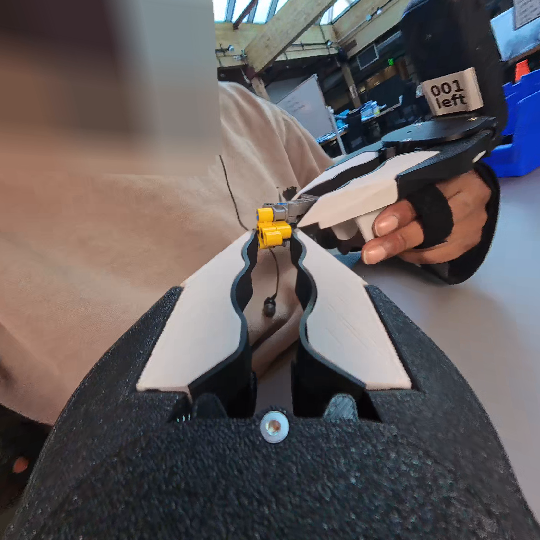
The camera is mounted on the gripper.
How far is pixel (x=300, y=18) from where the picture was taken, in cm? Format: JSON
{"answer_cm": 452.8}
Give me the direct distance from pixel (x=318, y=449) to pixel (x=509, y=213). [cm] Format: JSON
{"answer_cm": 38.5}
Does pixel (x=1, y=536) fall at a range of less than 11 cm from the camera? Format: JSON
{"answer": false}
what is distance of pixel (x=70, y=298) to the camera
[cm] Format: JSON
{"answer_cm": 17.9}
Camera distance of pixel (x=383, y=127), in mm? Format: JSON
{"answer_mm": 4378}
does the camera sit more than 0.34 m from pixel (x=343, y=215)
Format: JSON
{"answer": false}
